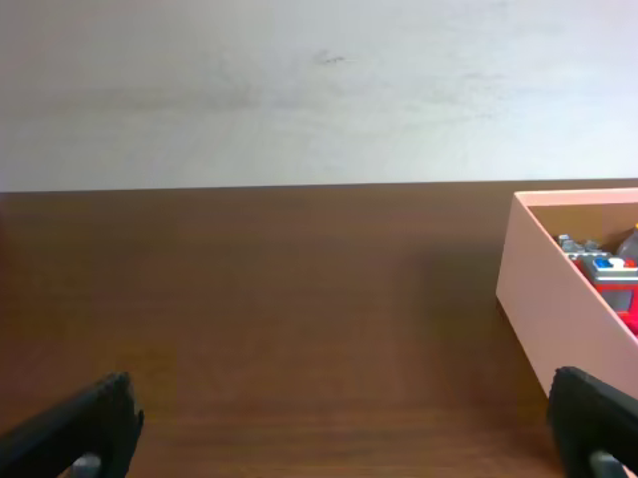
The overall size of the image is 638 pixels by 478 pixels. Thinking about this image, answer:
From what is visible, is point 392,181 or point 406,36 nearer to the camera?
point 406,36

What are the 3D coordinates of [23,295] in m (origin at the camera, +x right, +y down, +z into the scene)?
(-0.293, 0.056, 0.445)

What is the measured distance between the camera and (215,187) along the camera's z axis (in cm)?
65.5

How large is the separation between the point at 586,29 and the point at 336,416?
1.756 ft

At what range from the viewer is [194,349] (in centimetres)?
35.9

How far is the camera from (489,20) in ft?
1.674

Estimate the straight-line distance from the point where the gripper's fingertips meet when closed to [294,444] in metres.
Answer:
0.208

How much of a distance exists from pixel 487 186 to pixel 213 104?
0.396 metres

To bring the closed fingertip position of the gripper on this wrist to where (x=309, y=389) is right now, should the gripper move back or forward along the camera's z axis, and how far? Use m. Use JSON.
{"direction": "forward", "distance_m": 0.219}

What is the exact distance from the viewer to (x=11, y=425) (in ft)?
1.015

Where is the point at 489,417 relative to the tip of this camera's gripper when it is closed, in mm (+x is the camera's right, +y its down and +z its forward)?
(109, 86, 185)

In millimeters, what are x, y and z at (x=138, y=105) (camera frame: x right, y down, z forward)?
(-245, -183, 606)

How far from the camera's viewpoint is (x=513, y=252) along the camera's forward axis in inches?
13.48

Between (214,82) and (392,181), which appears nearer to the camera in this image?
(214,82)

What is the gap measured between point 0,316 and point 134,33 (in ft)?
1.210

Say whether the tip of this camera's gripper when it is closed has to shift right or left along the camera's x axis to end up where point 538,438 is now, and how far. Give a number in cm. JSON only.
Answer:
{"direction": "right", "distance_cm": 13.4}

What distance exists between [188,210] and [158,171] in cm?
10.4

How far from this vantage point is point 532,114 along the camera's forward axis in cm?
55.9

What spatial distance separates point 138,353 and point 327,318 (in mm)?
157

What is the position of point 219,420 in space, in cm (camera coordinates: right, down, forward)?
(-6.7, 12.4, 29.7)

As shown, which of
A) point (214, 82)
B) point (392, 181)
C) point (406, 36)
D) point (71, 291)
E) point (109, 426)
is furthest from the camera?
point (392, 181)

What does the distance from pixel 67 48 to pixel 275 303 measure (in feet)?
1.496

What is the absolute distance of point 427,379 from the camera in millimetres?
312

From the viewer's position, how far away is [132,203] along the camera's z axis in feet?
2.050

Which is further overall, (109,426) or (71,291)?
(71,291)

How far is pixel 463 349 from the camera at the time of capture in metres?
0.334

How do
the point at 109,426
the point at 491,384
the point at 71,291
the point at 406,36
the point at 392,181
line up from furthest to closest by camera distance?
the point at 392,181 → the point at 406,36 → the point at 71,291 → the point at 491,384 → the point at 109,426
